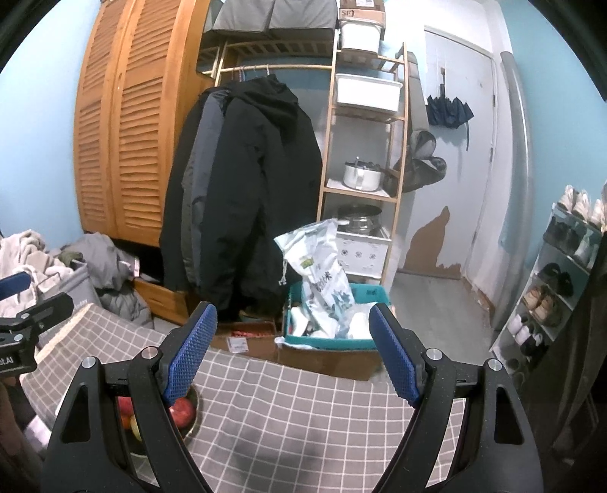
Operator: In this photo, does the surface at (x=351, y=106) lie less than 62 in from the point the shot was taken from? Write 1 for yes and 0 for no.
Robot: 1
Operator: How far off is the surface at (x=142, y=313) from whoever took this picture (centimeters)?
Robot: About 91.8 cm
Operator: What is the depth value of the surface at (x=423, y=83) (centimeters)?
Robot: About 113.1 cm
